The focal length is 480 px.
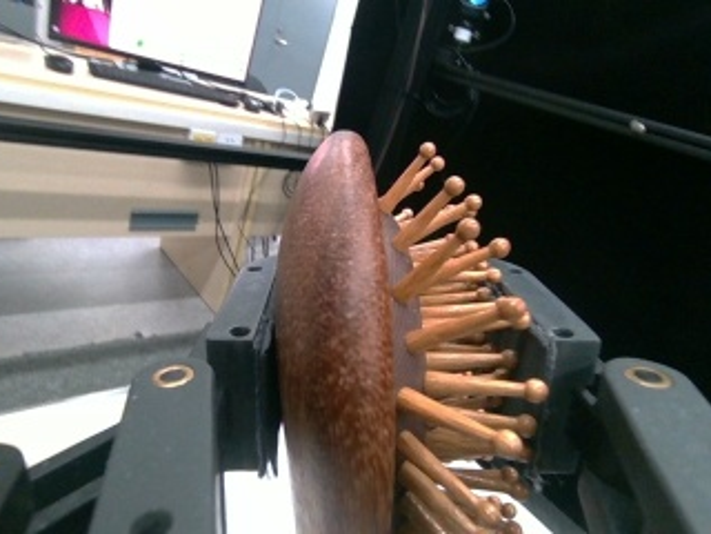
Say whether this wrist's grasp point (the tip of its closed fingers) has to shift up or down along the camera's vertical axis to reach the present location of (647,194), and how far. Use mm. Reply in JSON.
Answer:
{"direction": "up", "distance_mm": 161}

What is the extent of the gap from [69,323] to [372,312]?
5.423 feet

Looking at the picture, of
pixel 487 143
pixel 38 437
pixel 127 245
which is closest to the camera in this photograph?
pixel 38 437

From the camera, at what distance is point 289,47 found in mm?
4447

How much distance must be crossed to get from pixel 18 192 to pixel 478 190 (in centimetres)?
121.4

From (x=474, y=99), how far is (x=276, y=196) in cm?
70.6

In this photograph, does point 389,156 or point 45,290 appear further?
point 45,290

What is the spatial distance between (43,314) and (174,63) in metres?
0.897

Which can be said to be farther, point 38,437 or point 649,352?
point 649,352

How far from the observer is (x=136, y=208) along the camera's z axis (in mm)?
1370

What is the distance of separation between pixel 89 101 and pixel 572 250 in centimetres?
121.5

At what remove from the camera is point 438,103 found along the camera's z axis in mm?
1413

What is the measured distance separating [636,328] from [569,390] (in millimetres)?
1194

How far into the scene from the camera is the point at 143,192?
1.356 meters

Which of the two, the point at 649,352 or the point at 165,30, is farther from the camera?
the point at 165,30

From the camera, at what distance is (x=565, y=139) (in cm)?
117.8

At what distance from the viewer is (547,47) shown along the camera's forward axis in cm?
116.3

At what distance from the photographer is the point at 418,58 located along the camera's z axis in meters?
1.292

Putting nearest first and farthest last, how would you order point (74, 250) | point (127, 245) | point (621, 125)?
point (621, 125) → point (74, 250) → point (127, 245)

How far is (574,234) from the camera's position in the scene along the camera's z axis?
119.3cm

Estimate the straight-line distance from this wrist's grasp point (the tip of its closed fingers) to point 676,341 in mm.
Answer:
1165

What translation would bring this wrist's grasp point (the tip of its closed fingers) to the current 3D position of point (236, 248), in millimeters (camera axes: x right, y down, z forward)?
(-415, -73, 1533)

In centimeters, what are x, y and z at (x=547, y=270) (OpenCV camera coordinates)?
(49.0, 0.8, 125.6)

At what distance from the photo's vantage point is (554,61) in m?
1.152

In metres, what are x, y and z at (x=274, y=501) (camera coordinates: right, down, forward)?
(-0.070, 0.202, 0.410)

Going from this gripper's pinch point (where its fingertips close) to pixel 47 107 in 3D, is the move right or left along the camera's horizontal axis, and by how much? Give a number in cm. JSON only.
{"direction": "left", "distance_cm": 70.7}

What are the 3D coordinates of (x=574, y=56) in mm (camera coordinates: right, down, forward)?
(498, -479, 1119)
